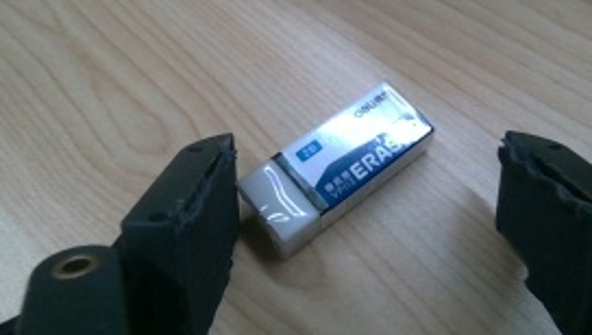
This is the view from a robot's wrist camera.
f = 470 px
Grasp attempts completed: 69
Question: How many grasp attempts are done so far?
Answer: 69 grasp attempts have been completed.

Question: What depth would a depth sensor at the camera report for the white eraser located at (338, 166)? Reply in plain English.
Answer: The distance between the camera and the white eraser located at (338, 166) comes out to 3.8in.

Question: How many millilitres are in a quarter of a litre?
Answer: 250 millilitres

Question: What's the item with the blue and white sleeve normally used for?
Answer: It's used to rub out pencil marks.

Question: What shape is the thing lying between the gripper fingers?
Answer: A rectangular block

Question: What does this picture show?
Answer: A small wrapped item lies on a wood-grain surface between two black gripper fingers.

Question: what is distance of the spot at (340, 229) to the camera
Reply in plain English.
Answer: The photo places the spot at (340, 229) at a depth of 4.3in.

